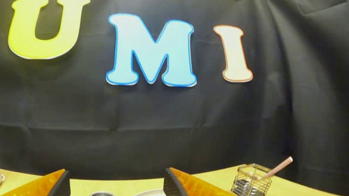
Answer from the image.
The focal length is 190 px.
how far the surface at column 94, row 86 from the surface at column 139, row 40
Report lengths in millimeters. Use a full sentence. The 3D distance between the surface at column 94, row 86 and the surface at column 139, row 40 comes to 237 millimeters.
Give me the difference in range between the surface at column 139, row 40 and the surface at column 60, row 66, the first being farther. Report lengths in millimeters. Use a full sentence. The offset in depth of the surface at column 139, row 40 relative to the surface at column 60, row 66 is 110 millimeters.
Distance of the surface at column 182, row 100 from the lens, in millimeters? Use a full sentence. The estimated depth of the surface at column 182, row 100 from the camera is 669 millimeters.
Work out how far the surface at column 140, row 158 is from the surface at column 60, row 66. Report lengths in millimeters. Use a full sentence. The surface at column 140, row 158 and the surface at column 60, row 66 sit about 432 millimeters from each other.
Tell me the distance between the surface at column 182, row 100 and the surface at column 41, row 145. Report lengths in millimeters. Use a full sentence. As the crow flies, the surface at column 182, row 100 to the surface at column 41, row 145 is 503 millimeters.
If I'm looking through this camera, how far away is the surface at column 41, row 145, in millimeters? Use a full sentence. The camera depth at the surface at column 41, row 145 is 470 millimeters.
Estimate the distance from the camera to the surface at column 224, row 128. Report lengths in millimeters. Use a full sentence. The surface at column 224, row 128 lies at roughly 744 millimeters from the camera.
